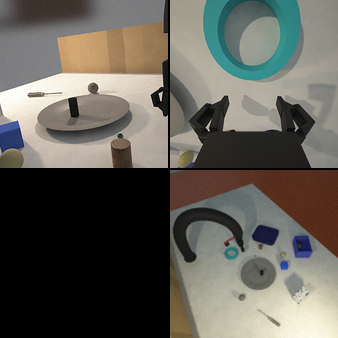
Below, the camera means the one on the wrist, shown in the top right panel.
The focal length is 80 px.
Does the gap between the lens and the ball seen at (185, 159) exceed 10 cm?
yes
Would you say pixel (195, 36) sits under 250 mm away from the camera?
yes
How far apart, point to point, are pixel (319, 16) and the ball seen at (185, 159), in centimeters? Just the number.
44.7
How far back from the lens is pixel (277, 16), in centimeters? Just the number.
9.7
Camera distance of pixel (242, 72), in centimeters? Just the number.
11.0
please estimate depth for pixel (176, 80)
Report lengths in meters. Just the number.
0.141
